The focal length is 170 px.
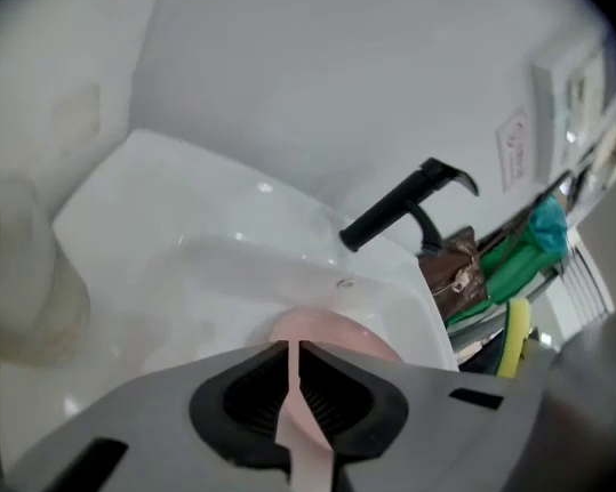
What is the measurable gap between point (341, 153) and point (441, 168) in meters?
0.146

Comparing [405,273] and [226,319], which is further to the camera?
[405,273]

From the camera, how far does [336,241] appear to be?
0.914 feet

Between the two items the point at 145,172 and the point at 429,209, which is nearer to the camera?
the point at 145,172

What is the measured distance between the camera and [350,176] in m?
0.295

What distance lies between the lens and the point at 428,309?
14.95 inches

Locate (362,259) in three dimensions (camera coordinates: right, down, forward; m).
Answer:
(0.098, 0.024, 0.303)

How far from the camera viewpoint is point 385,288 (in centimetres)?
33.7

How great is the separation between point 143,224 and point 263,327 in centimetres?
20.7

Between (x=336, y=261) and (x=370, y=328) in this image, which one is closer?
(x=336, y=261)

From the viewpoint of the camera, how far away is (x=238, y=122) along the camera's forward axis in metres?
0.194

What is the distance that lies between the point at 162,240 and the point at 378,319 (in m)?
0.455

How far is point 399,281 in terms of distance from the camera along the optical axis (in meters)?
0.357

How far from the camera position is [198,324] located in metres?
0.184

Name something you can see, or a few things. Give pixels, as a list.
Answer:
- pink plate (329, 333)

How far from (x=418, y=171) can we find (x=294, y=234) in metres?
0.186

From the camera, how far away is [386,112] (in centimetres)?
21.4

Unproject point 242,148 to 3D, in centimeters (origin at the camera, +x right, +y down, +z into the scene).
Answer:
(-9.1, -14.2, 22.2)
